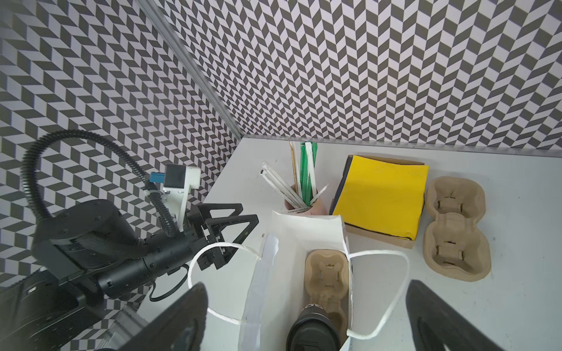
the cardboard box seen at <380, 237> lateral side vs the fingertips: right
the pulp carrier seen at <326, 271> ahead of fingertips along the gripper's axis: 267 millimetres
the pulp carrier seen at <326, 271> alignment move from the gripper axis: 72 millimetres to the right; 295 millimetres down
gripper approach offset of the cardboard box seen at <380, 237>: 301 millimetres
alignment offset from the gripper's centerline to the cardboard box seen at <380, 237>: 201 millimetres to the right; 230 millimetres down
